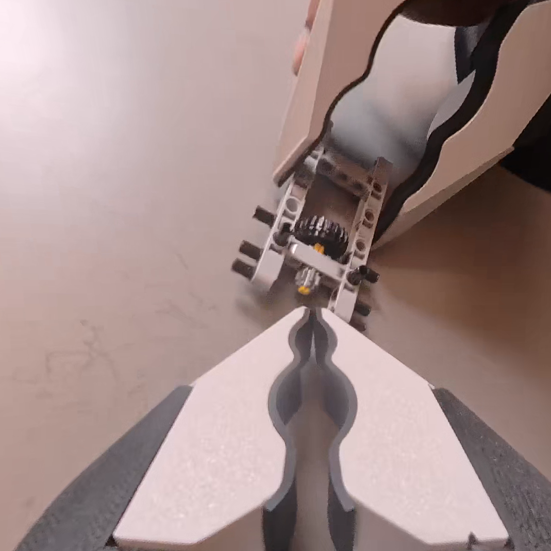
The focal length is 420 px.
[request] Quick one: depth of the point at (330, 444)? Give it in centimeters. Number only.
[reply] 14.6
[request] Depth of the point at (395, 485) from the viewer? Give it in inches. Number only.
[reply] 2.6
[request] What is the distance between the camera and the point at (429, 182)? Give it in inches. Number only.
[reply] 6.3
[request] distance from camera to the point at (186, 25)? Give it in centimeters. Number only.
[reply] 20.6
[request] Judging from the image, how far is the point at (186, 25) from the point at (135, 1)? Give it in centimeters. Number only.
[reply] 2.1
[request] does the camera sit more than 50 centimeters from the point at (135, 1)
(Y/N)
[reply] N.
